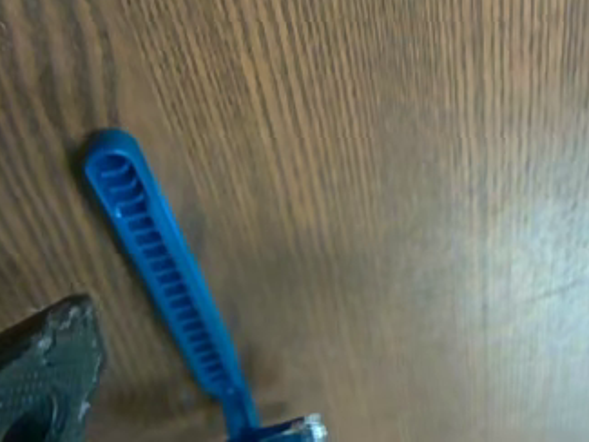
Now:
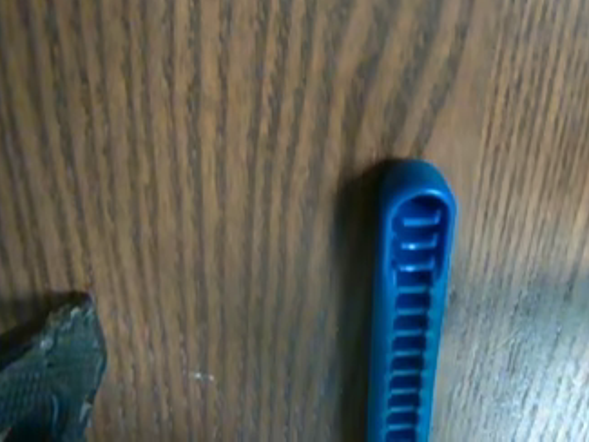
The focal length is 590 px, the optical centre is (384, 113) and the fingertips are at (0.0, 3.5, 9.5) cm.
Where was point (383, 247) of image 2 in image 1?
[97, 192]
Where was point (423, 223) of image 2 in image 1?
[116, 173]
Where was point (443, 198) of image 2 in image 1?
[125, 154]
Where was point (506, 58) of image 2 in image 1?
[147, 44]
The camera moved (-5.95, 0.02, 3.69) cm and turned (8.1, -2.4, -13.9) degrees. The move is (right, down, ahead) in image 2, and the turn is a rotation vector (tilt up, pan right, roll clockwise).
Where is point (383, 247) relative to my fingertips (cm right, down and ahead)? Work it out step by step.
Match in image 1: (97, 192)
Lens distortion: small
With the camera's turn undone = (97, 192) rotated by (-8.1, 2.4, 13.9) degrees = (101, 206)
Parallax in x = 101 − 383 = -282 px
Pixels from centre = 101 − 384 = -283 px
Depth = (focal length × move right − pixels from centre × move ahead) ÷ parallax = (590 × (-5.95) − (-283) × 3.69) ÷ (-282) = (-3510.5 − (-1044.27)) ÷ (-282) = -2466.23 ÷ (-282) = 8.7 cm
Right of the camera = (x − centre x) × depth ÷ focal length = (383 − 384) × 8.7 ÷ 590 = 0.0 cm
Down from the camera = (y − centre y) × depth ÷ focal length = (247 − 113) × 8.7 ÷ 590 = 2.0 cm
Offset = (right, down, depth) − fingertips = (0.0, 2.0, 8.7) − (0.0, 3.5, 9.5) = (0.0, -1.5, -0.8) cm
Is that point where the fingertips would close? maybe
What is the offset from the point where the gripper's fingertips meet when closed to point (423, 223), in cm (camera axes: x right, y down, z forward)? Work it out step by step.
Match in image 1: (116, 173)
Lens distortion: small
With the camera's turn undone = (116, 173) rotated by (-8.1, 2.4, 13.9) degrees = (124, 192)
Parallax in x = 124 − 423 = -299 px
Pixels from centre = 124 − 384 = -260 px
Depth = (focal length × move right − pixels from centre × move ahead) ÷ parallax = (590 × (-5.95) − (-260) × 3.69) ÷ (-299) = (-3510.5 − (-959.4)) ÷ (-299) = -2551.1 ÷ (-299) = 8.5 cm
Right of the camera = (x − centre x) × depth ÷ focal length = (423 − 384) × 8.5 ÷ 590 = 0.6 cm
Down from the camera = (y − centre y) × depth ÷ focal length = (223 − 113) × 8.5 ÷ 590 = 1.6 cm
Offset = (right, down, depth) − fingertips = (0.6, 1.6, 8.5) − (0.0, 3.5, 9.5) = (0.6, -1.9, -1.0) cm
Is that point where the fingertips would close? no
